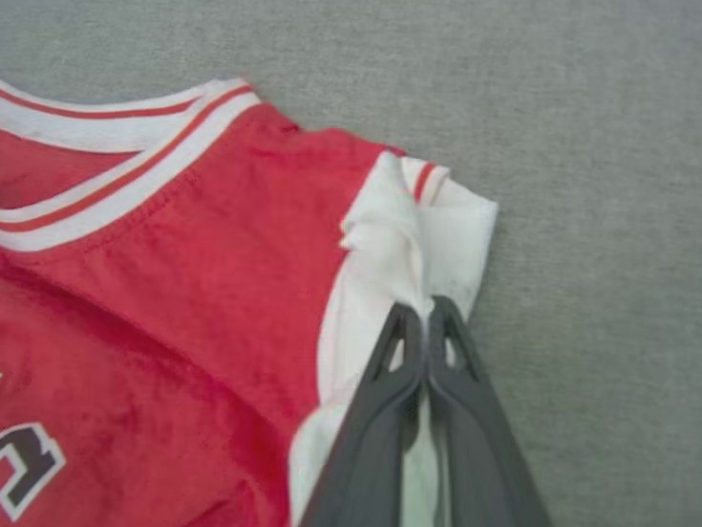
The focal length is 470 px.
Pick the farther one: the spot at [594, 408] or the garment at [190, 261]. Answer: The garment at [190, 261].
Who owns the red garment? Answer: Can't tell from the photo.
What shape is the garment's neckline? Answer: The neckline is curved.
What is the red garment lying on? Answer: A plain gray surface.
